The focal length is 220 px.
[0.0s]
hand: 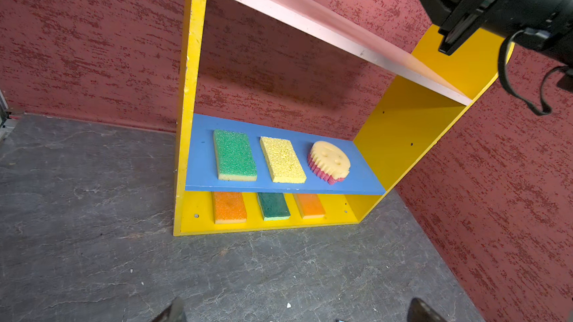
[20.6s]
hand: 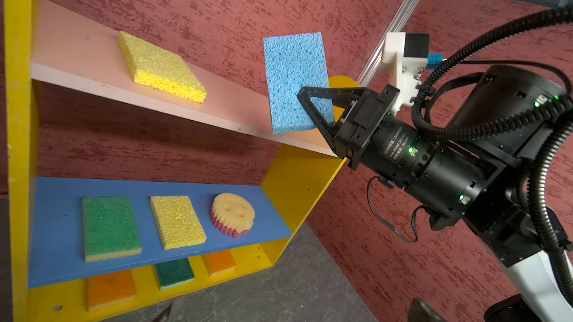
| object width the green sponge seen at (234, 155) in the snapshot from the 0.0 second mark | 6.9 centimetres |
